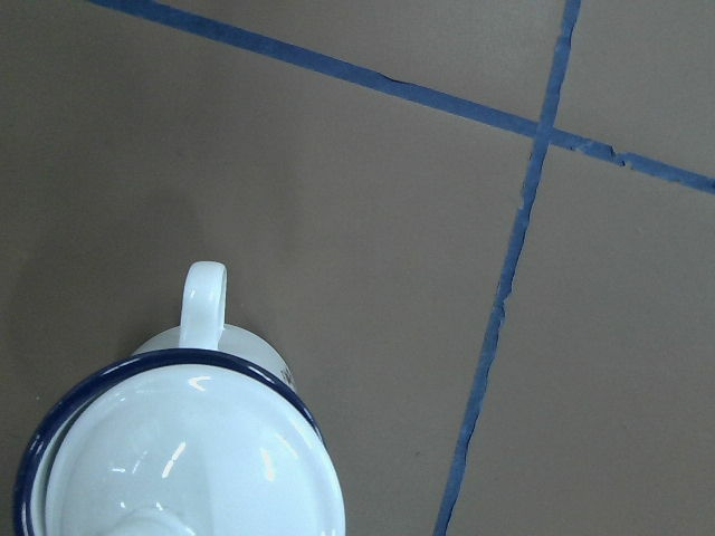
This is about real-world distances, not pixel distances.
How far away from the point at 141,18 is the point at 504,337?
0.876 ft

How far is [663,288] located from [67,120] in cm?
36.1

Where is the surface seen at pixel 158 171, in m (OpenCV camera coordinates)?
(-0.105, -0.052, 0.272)

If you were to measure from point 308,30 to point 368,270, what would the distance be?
0.441 feet

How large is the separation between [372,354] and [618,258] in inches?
6.53

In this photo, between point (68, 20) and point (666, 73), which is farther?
point (666, 73)

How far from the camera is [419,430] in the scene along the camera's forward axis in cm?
31.1

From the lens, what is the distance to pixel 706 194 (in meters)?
0.33

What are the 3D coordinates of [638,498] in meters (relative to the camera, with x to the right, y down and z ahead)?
(0.187, 0.152, 0.343)

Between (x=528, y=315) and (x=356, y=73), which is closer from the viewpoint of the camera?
(x=356, y=73)

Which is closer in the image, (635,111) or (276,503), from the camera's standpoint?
(276,503)

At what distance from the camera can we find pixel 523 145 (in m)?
0.31

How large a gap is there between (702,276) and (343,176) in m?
0.24

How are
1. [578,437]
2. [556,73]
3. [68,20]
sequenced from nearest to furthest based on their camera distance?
[68,20] < [556,73] < [578,437]

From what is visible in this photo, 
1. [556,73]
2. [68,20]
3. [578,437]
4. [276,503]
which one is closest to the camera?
[276,503]

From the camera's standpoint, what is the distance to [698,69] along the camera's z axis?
0.32 m

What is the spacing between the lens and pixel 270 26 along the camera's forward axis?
276 mm

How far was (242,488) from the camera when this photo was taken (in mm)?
171

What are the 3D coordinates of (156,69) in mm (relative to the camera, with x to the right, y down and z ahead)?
(-104, -104, 268)

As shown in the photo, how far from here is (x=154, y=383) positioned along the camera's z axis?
0.18 meters

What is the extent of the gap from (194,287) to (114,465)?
0.232 feet

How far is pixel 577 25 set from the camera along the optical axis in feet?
1.00

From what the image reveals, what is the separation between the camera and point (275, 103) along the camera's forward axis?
27.9cm
